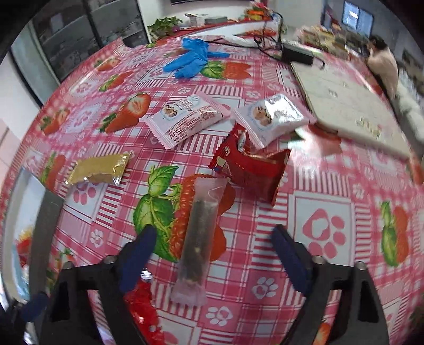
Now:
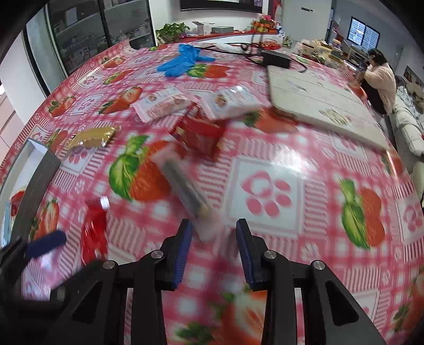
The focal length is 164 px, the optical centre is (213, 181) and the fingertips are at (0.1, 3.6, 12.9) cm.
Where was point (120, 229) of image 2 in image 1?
[168, 295]
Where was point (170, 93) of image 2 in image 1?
[194, 104]
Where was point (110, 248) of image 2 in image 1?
[160, 315]
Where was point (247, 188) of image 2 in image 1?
[308, 232]
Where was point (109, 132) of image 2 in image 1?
[120, 162]
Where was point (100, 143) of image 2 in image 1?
[111, 179]
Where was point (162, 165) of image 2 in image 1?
[208, 213]
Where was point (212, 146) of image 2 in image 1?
[269, 187]
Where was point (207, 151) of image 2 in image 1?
[264, 193]
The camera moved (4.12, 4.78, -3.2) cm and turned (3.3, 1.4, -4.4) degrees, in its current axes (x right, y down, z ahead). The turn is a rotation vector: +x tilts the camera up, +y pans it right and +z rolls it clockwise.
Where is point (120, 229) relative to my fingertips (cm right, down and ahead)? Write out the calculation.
Match in image 1: (168, 295)
Lens distortion: too large to triangulate
Estimated depth ≈ 12.7 cm
Right of the camera ≈ -8.5 cm
Down from the camera ≈ 4.4 cm
Offset = (right, down, depth) - fingertips = (-8.5, 4.4, 12.7) - (0.1, 3.6, 12.9) = (-8.6, 0.8, -0.2) cm
Between the fingers? no
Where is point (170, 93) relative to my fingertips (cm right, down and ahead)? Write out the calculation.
Match in image 1: (194, 104)
Lens distortion: too large to triangulate
Estimated depth ≈ 19.9 cm
Right of the camera ≈ -6.0 cm
Down from the camera ≈ -12.3 cm
Offset = (right, down, depth) - fingertips = (-6.0, -12.3, 19.9) - (0.1, 3.6, 12.9) = (-6.1, -15.9, 7.0) cm
Between the fingers? no
